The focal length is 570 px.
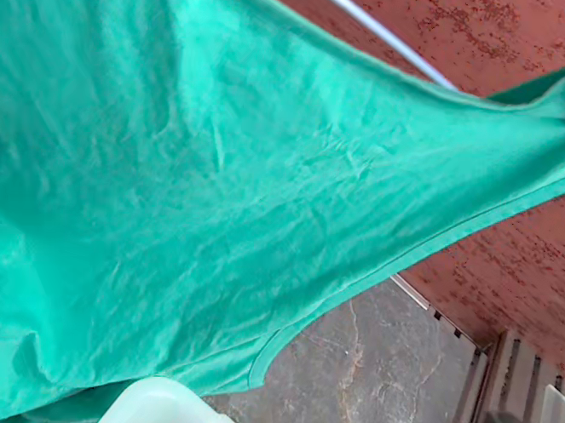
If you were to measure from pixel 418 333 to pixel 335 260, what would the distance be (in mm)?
449

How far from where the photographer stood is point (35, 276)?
0.371 m

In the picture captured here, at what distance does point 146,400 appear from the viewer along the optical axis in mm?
402

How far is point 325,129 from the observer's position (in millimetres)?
260

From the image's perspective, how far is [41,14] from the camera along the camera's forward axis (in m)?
0.230

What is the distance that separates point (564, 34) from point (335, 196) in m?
0.453

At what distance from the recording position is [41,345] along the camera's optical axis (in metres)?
0.389

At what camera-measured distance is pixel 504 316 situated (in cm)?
81.1

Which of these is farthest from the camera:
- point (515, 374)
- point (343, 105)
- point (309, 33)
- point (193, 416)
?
point (515, 374)

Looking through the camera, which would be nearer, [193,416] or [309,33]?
[309,33]

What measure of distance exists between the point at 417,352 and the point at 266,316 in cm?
41.0

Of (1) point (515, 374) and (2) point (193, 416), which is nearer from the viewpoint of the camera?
(2) point (193, 416)

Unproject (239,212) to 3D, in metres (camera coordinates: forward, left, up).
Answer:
(0.304, 0.025, 0.001)

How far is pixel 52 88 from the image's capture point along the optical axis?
0.259 m

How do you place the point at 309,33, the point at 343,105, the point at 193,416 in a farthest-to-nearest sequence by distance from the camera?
the point at 193,416, the point at 343,105, the point at 309,33

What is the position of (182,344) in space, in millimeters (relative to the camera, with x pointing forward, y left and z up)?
(383, 68, -78)

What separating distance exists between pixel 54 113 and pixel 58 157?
0.097 feet

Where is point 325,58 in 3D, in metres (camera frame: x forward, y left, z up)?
(0.235, -0.016, 0.060)

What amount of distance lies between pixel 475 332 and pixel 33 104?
27.90 inches

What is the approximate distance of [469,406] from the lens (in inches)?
28.18

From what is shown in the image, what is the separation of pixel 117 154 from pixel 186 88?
6.1 centimetres

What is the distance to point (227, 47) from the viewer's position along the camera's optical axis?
0.230 metres
